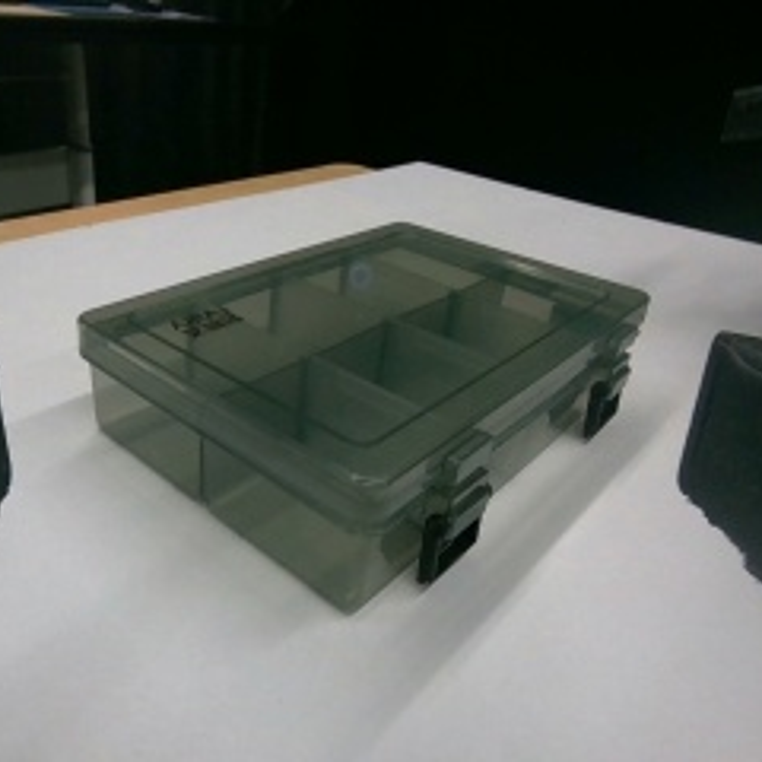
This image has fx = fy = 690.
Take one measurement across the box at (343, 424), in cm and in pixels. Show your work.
True size ≈ 18.9 cm
Opposite edges: (161, 475), (632, 345)
Size in the image = √((632 − 161)² + (475 − 345)²) = 489 px
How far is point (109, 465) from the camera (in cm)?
24.6
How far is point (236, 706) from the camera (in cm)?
16.7
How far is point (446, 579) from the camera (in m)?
0.210
